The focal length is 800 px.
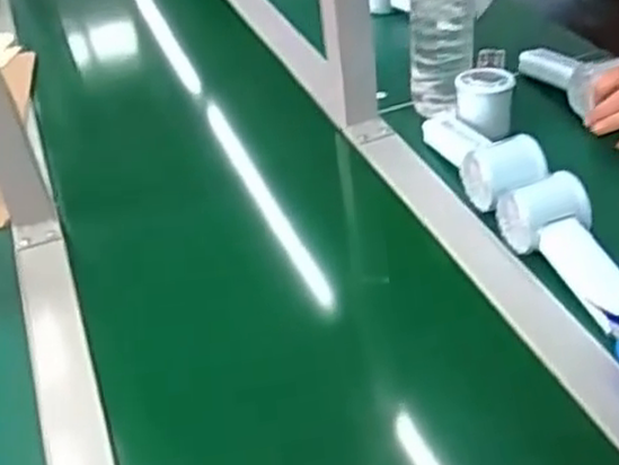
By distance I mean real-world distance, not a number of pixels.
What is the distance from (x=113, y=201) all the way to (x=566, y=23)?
1.24 m

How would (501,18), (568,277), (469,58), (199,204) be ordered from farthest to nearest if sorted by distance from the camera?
(199,204)
(501,18)
(469,58)
(568,277)

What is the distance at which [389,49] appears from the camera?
110.1cm

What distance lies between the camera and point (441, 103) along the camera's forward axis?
85.9cm

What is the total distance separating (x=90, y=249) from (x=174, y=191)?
0.26 m

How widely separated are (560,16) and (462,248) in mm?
997

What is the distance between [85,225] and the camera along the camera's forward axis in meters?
2.20

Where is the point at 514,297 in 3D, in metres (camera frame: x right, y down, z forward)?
(0.165, 0.052, 0.639)

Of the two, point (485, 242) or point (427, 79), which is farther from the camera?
point (427, 79)

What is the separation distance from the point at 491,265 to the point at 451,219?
6.4 cm

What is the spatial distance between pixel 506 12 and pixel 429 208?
0.93m

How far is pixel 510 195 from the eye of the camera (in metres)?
0.66

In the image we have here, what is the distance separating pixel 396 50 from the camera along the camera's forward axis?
1097mm

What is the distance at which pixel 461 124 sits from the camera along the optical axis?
779 mm

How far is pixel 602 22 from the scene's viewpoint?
1572 millimetres

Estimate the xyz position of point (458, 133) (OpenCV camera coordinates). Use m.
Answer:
(0.143, -0.095, 0.767)

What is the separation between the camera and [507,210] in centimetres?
66.0

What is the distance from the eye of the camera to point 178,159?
211.6 centimetres

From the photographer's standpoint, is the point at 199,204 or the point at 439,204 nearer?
the point at 439,204

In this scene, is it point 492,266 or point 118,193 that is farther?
point 118,193

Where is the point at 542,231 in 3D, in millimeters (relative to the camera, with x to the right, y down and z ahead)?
(186, 0, 633)

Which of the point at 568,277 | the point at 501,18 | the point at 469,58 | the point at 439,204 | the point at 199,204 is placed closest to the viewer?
the point at 568,277
